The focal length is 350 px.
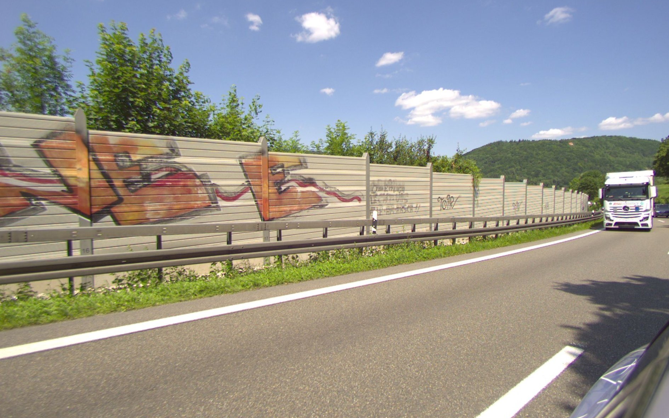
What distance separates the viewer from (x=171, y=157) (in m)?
7.73

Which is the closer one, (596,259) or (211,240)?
(211,240)

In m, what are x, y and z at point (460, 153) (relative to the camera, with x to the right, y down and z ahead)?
(6.45, -2.74, 18.06)

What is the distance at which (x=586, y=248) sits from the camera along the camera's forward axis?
13.0 metres

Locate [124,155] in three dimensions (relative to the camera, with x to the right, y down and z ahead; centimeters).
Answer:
(-430, -106, 713)

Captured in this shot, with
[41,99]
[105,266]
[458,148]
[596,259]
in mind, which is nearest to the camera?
[105,266]

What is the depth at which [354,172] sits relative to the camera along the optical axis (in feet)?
37.9

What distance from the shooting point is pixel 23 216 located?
6155 millimetres

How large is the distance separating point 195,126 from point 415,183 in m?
8.29

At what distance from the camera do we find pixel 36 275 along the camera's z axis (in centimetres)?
504

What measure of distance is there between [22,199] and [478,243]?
13.0 m

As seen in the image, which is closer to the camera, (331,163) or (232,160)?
(232,160)

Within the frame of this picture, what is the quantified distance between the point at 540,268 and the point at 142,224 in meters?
9.00

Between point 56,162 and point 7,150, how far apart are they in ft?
2.25

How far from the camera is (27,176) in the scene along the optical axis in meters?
6.17

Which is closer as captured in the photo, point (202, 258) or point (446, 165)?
point (202, 258)

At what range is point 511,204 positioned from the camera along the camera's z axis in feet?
69.4

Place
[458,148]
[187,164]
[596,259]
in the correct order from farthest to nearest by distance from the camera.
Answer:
[458,148] → [596,259] → [187,164]

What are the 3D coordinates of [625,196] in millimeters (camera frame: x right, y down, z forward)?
(19359, -786, 23637)

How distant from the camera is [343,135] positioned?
13.0m

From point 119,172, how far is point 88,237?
1.91 metres

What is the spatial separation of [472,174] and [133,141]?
1481 cm

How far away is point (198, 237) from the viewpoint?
26.9 feet
